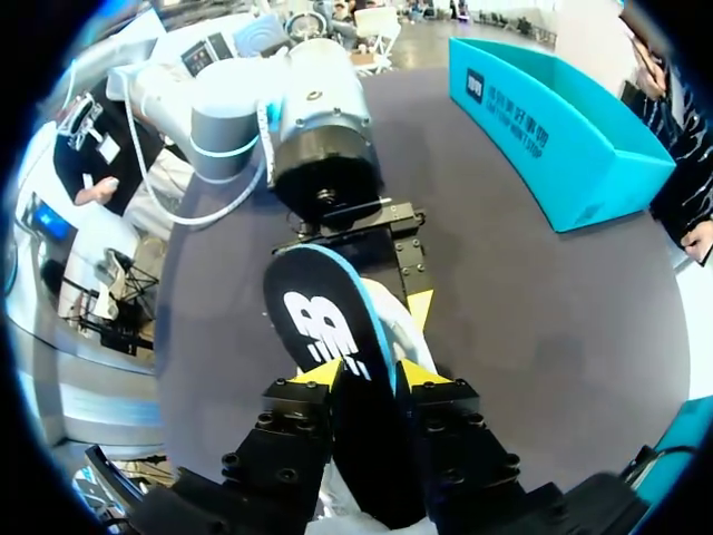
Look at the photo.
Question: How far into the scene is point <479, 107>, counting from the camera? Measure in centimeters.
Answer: 28.5 cm

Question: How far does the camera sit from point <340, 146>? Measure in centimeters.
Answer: 12.1 cm

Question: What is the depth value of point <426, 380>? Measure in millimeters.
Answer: 91 mm

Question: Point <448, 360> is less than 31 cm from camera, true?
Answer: yes

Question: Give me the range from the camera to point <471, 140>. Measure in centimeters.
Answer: 30.1 cm

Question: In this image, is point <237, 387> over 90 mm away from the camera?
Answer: yes

